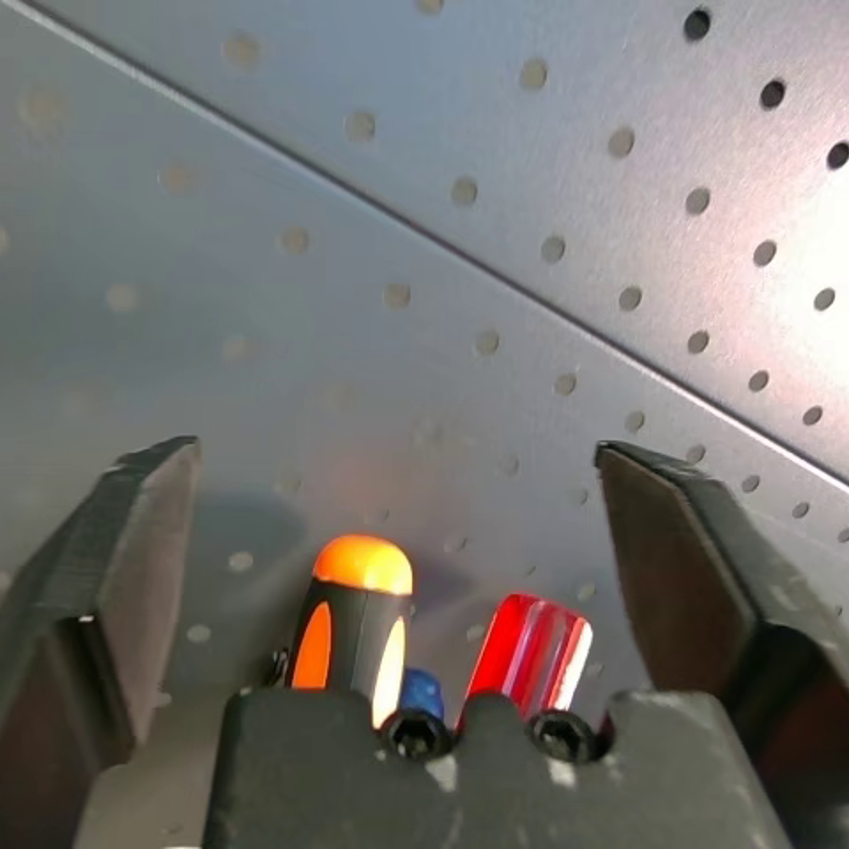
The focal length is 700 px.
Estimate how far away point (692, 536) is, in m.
0.092
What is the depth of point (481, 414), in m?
0.166
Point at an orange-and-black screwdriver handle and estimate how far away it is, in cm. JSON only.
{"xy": [354, 604], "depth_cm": 16.3}
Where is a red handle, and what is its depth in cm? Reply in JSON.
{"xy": [531, 646], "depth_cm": 15.4}
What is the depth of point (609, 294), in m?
0.158
